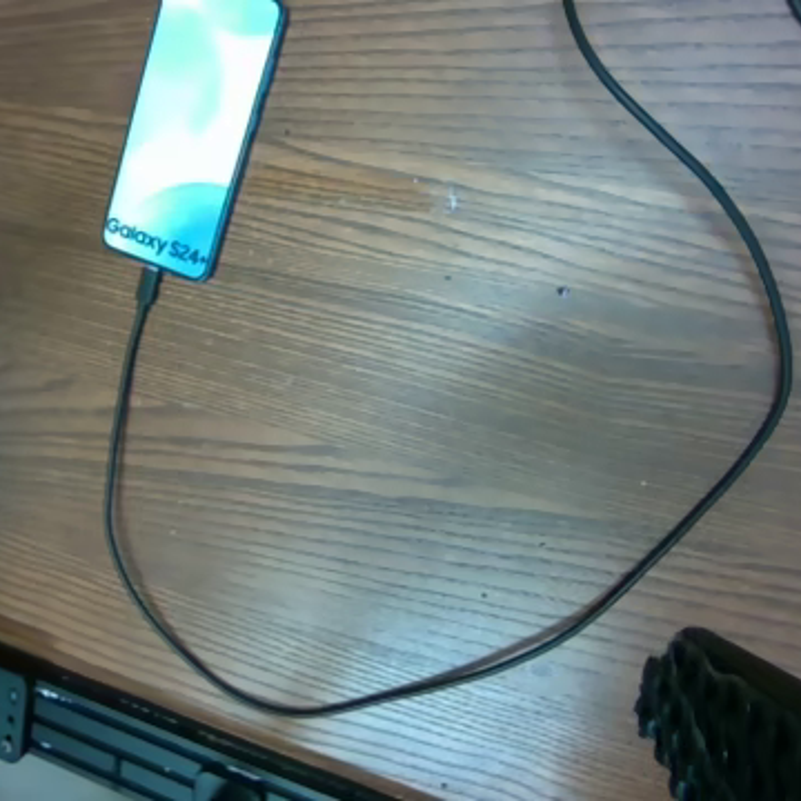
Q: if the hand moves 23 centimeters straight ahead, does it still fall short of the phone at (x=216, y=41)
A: Yes.
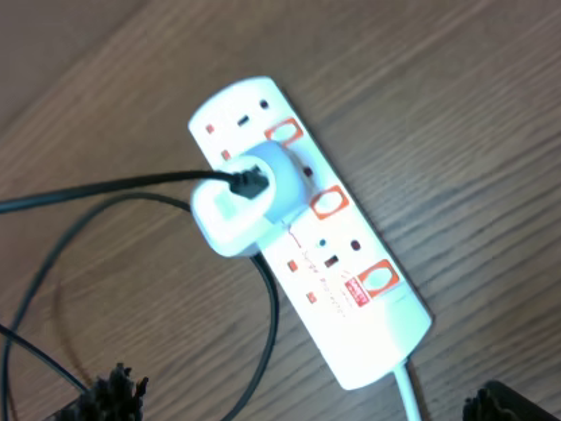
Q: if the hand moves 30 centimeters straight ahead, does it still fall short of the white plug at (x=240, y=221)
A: No.
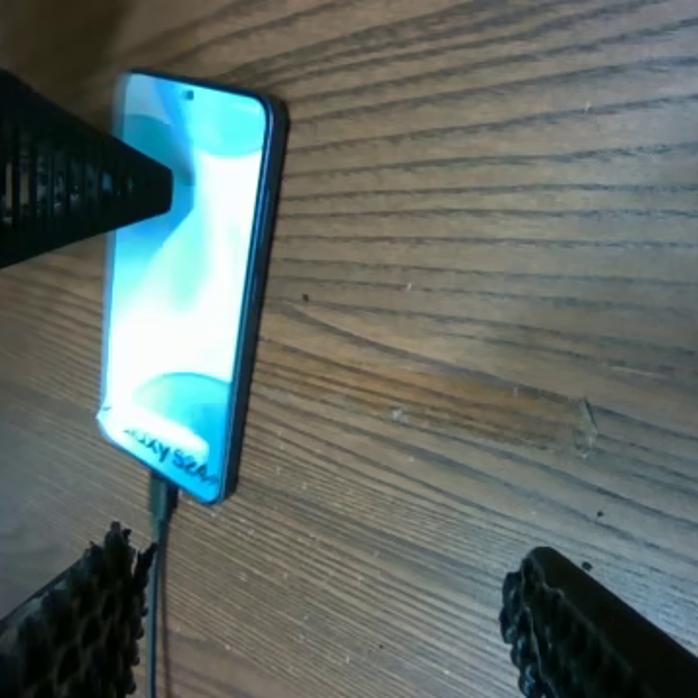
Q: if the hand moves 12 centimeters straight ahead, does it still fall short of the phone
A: Yes.
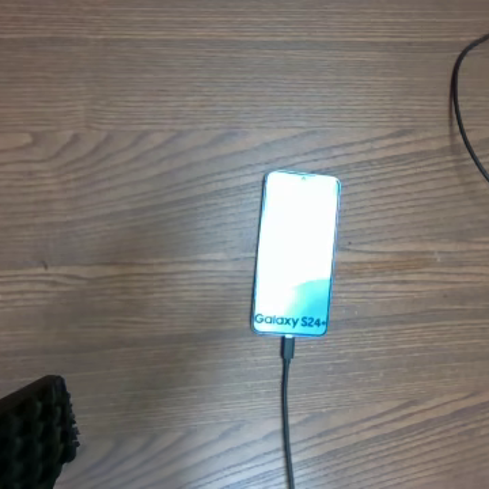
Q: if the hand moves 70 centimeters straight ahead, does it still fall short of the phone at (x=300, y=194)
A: No.
